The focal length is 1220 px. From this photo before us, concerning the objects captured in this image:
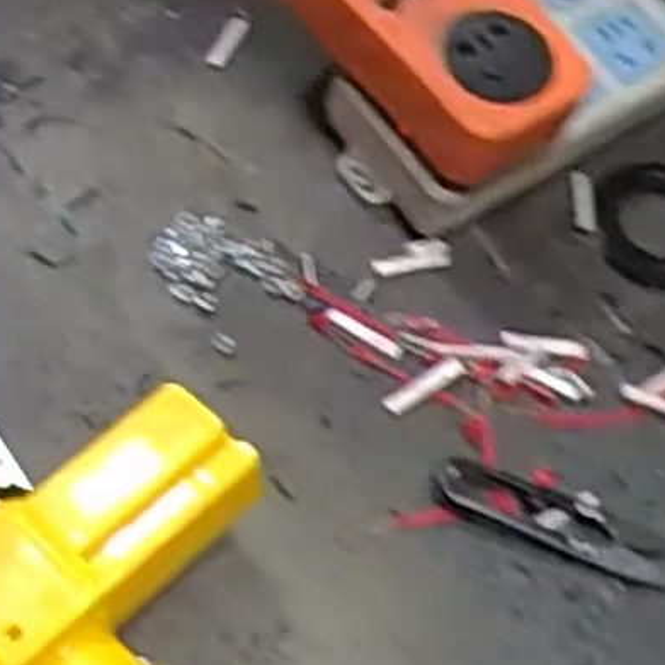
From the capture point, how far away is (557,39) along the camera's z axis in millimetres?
472

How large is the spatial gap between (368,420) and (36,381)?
0.12 metres

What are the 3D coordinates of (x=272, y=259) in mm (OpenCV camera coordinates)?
(-24, -28, 487)

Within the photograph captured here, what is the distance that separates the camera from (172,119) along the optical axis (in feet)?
1.71

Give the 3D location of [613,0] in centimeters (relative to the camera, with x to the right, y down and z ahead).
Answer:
(11.6, -13.7, 53.9)

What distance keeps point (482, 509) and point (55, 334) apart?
17.1 centimetres

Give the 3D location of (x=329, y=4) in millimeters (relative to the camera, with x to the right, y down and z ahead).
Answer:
(-2, -119, 461)

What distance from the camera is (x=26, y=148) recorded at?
50.3cm

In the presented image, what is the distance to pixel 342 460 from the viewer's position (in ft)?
1.47

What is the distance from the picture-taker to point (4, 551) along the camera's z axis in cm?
36.1

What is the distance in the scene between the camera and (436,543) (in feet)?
1.43

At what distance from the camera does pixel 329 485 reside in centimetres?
44.0

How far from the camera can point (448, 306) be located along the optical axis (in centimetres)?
48.2

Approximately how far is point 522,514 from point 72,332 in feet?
0.59

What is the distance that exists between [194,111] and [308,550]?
0.661 ft

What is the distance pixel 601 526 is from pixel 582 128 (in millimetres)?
159

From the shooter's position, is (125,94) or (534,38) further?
(125,94)

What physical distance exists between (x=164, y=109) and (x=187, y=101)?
0.01m

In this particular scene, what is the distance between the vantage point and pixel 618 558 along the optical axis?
44.0 cm
